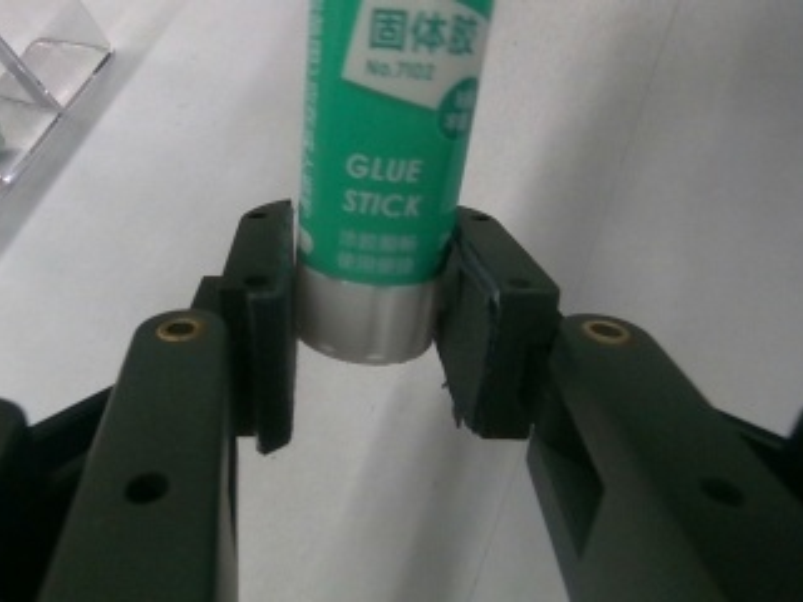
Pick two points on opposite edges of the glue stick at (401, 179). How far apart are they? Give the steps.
Real span ≈ 2.7 cm
Edges: (301, 174), (459, 183)
Span in pixels = √((459 - 301)² + (183 - 174)²) = 158 px
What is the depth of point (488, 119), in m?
0.182
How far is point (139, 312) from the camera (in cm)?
18.2
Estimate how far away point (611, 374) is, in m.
0.070
